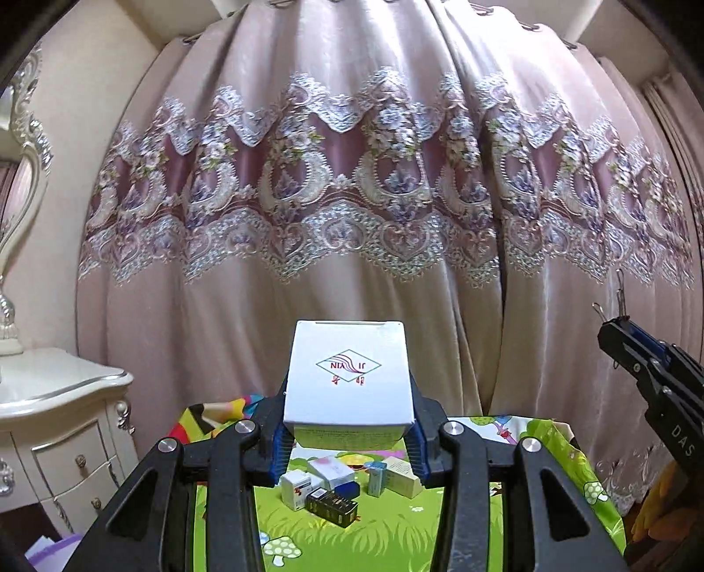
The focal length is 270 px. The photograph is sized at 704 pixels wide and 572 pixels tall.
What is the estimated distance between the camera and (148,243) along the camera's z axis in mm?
623

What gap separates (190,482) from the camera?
0.197 ft

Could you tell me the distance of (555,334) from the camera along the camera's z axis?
0.605 m

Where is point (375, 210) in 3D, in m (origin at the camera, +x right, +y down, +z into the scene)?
(0.071, -0.237, 0.656)

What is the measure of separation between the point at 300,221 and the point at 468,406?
69.9 centimetres

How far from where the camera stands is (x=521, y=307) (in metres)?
0.603

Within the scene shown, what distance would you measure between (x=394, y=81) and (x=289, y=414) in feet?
2.847

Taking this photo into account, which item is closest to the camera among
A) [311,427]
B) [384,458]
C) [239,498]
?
[239,498]

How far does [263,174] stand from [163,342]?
1.869 feet

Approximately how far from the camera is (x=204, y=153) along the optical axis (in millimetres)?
603

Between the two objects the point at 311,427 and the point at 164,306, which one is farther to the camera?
the point at 164,306

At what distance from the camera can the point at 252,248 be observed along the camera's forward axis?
0.727 meters

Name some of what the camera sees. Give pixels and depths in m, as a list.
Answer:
- green cartoon-print cloth (352, 537): 0.313 m
- white box (350, 379): 0.086 m

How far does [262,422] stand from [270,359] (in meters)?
0.704

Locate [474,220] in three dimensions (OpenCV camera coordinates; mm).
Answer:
(325, -213, 614)

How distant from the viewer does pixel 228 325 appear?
70.1cm

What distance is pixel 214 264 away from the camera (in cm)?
66.2

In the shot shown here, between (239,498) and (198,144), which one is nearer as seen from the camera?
(239,498)
